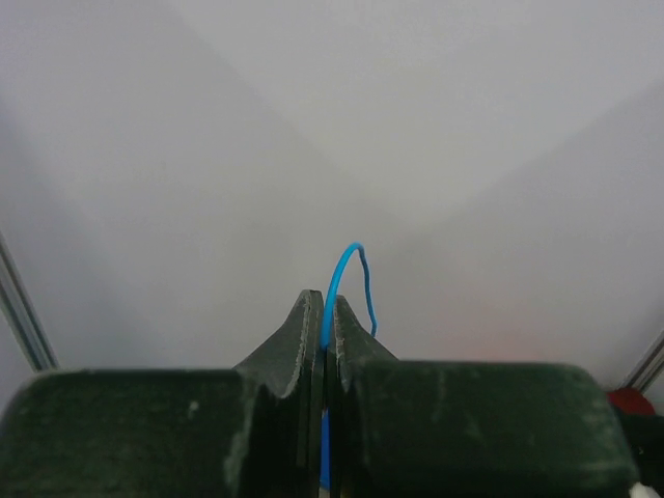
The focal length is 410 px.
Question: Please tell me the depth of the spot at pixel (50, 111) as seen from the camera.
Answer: ~51.2 centimetres

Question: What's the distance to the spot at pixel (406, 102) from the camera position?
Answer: ~53.1 centimetres

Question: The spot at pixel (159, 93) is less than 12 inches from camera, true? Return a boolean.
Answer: false

